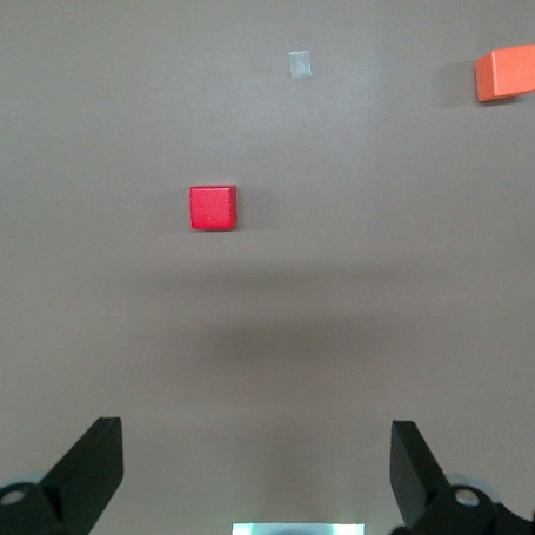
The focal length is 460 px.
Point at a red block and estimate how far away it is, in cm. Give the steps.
Pixel: (212, 206)
Opposite edges: (188, 208), (236, 208)
Size in pixels = 236 - 188 = 48 px
Actual size ≈ 5.6 cm
Depth = focal length · actual size / size in pixels = 460 · 5.6 / 48 = 53.7 cm
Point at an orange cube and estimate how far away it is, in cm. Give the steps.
Pixel: (507, 72)
Opposite edges: (503, 49), (510, 97)
Size in pixels = √((510 - 503)² + (97 - 49)²) = 49 px
Actual size ≈ 5.3 cm
Depth = focal length · actual size / size in pixels = 460 · 5.3 / 49 = 49.8 cm
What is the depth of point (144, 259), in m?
0.588
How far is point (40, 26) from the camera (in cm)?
53.2
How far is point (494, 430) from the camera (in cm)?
63.8
